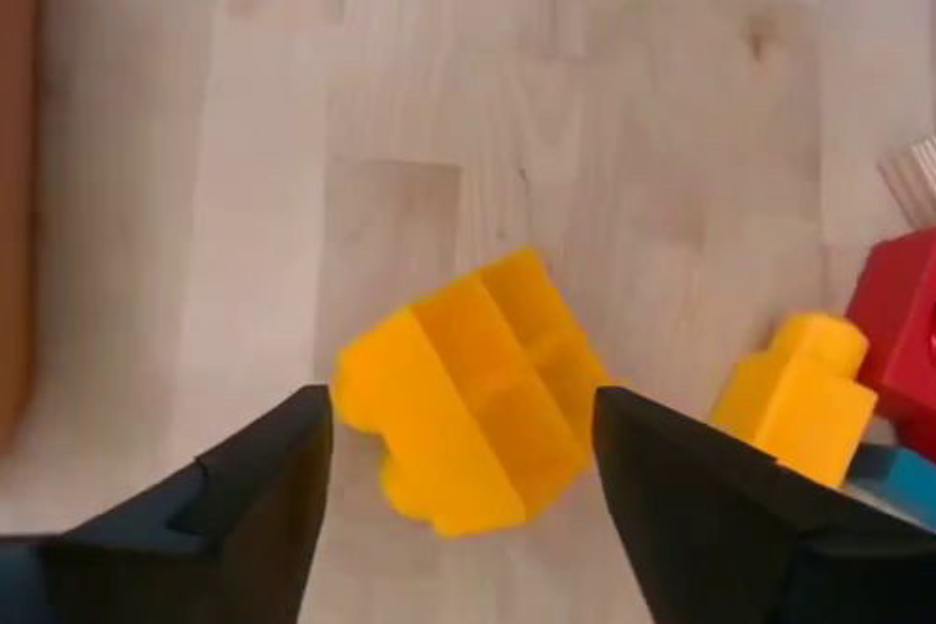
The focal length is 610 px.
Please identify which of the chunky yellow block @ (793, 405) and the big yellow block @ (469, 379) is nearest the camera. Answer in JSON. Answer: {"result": "big yellow block"}
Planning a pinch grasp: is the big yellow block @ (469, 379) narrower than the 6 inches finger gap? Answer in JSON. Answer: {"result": true}
